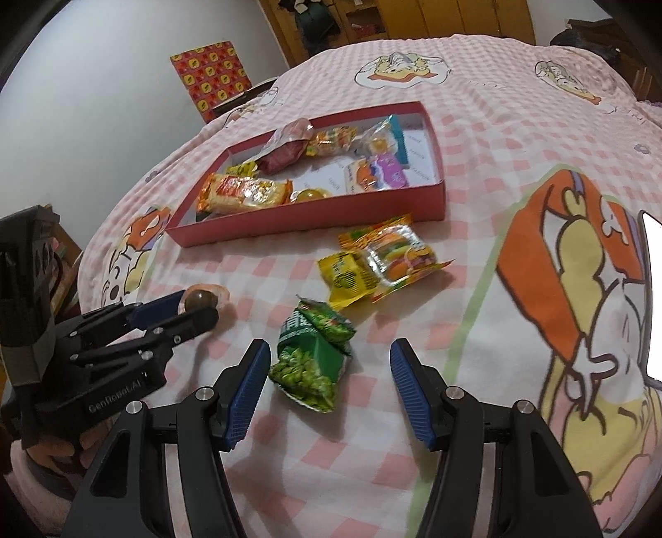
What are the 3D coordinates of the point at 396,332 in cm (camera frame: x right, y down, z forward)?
(3.5, 3.0, 13.3)

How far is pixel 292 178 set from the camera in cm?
25.4

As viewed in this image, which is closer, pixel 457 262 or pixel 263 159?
pixel 457 262

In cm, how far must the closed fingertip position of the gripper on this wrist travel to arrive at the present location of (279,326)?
4.7

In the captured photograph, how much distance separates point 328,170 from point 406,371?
0.688 ft

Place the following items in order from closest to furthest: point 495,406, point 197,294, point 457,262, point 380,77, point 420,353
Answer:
point 495,406 < point 420,353 < point 457,262 < point 197,294 < point 380,77

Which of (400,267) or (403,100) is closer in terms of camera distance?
(400,267)

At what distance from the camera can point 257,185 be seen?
0.214 metres

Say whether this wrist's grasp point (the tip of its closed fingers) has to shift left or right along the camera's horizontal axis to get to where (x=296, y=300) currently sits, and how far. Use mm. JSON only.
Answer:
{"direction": "left", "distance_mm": 25}

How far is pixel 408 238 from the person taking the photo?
0.475 ft

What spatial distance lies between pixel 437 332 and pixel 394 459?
0.069 meters

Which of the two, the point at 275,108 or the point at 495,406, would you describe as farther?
the point at 275,108

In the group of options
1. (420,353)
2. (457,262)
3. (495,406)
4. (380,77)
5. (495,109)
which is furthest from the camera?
(380,77)

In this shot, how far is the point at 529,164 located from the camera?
0.152m

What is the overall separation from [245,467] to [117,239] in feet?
1.612

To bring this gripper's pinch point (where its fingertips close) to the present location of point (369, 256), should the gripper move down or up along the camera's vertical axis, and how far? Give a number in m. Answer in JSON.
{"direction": "up", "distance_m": 0.049}

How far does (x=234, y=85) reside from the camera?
1847mm

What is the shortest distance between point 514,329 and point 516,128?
0.228 metres

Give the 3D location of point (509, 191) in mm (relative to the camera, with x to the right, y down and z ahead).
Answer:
(131, -64, 147)

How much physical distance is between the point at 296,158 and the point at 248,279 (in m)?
0.147

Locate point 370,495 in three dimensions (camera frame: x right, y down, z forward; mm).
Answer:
(17, 97, 81)

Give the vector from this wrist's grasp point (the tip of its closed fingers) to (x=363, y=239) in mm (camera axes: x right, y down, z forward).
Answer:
(17, -59, 19)

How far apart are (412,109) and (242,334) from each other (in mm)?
286

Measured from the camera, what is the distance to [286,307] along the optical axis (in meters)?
0.168

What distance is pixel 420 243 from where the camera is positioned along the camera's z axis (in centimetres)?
14.2

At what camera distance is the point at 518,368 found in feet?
0.295

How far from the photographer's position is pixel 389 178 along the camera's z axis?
7.02 inches
